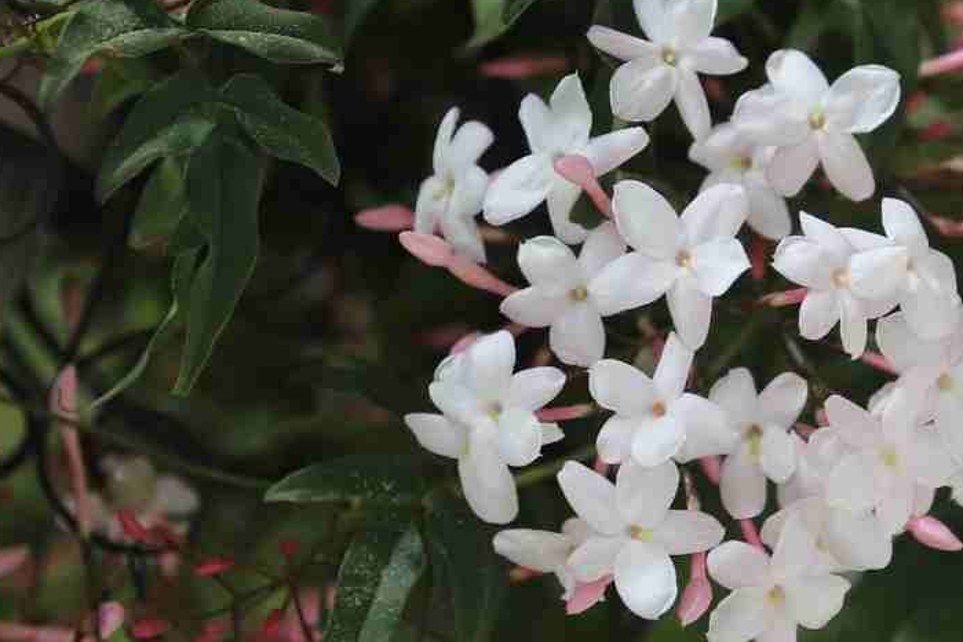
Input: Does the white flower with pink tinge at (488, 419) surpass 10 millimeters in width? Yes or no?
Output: Yes
